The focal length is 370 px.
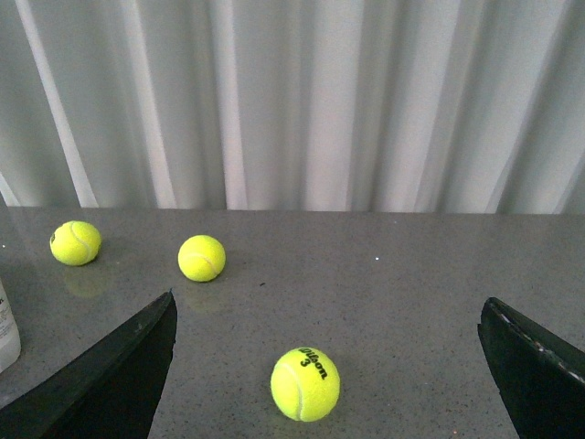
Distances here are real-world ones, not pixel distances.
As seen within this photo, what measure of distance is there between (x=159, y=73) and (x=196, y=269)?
0.328 meters

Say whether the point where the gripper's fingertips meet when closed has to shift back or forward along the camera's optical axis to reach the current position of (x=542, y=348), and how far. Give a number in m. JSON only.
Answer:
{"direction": "back", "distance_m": 0.024}

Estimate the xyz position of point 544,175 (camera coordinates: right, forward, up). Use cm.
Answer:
(50.1, 71.8, 9.7)

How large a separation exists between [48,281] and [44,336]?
117mm

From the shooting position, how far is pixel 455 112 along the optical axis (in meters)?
0.663

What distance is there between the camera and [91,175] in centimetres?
68.5

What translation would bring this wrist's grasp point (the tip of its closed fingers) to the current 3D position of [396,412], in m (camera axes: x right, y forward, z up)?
(0.097, 0.265, -0.169)

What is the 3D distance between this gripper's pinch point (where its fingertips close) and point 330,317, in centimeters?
39.5

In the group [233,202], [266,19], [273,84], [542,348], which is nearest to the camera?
[542,348]

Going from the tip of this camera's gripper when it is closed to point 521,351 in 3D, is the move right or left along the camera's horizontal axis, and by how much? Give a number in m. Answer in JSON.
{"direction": "right", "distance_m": 0.044}

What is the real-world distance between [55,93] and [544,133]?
87.0cm

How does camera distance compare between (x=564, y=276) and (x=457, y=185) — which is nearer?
(x=564, y=276)

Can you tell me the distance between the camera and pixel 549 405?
7.5 centimetres

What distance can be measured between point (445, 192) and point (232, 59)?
0.496 metres

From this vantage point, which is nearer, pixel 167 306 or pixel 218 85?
pixel 167 306

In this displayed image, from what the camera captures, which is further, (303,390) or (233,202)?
(233,202)

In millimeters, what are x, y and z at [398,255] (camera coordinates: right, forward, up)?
(176, 604, -53)

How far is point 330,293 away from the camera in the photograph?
1.708 ft

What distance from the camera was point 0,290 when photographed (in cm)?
37.3

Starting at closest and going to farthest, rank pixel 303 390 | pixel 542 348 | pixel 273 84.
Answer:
pixel 542 348
pixel 303 390
pixel 273 84

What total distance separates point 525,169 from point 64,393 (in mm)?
848

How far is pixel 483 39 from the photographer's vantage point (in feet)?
1.973

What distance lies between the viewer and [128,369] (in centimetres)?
7.5

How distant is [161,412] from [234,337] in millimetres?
116

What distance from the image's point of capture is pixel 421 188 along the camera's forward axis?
0.722 metres

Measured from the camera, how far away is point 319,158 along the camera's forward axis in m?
0.692

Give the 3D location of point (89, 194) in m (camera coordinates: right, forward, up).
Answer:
(-0.399, 0.709, 0.058)
